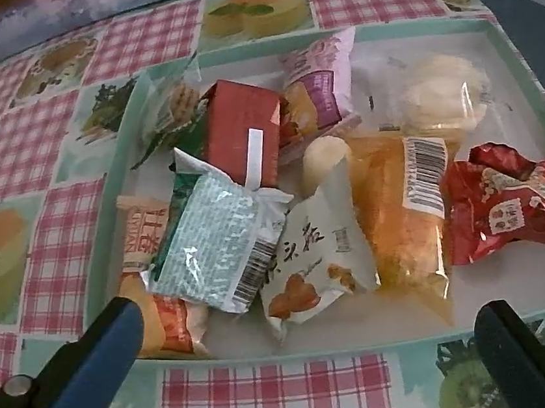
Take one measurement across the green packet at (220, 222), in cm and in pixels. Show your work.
Physical size ≈ 6.0 cm
Edges: (200, 302), (231, 180)
Size in pixels = √((231 − 200)² + (302 − 180)²) = 126 px
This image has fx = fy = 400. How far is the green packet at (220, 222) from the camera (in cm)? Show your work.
Depth = focal length × physical size / size in pixels = 400 × 6.0 / 126 = 19.0 cm
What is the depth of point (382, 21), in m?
0.34
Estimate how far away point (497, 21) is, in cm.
32.6
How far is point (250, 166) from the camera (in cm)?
21.5
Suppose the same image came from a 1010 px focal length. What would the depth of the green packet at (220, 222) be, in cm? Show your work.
Depth = focal length × physical size / size in pixels = 1010 × 6.0 / 126 = 48.1 cm
